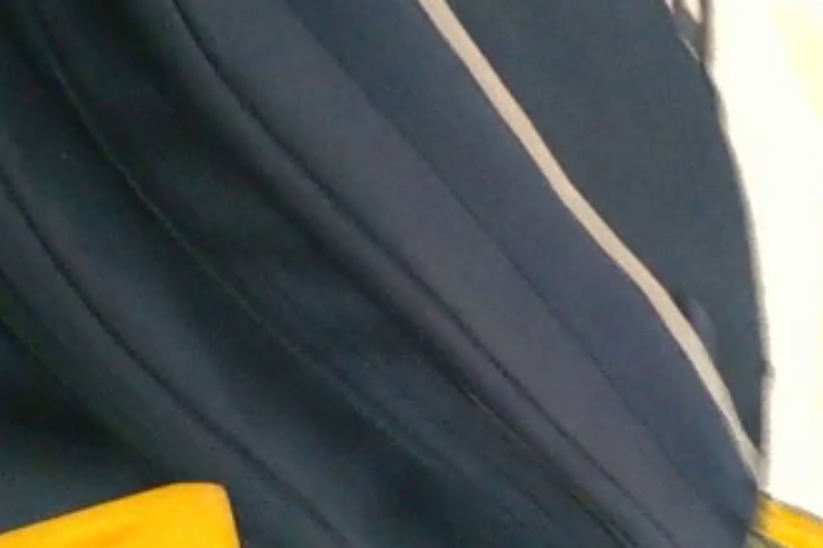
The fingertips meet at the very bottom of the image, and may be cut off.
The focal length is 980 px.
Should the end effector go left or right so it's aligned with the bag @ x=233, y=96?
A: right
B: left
B: left
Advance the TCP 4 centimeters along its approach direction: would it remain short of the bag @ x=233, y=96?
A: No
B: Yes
B: Yes
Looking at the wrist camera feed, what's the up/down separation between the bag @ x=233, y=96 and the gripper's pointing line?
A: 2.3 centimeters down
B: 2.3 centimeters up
B: 2.3 centimeters up
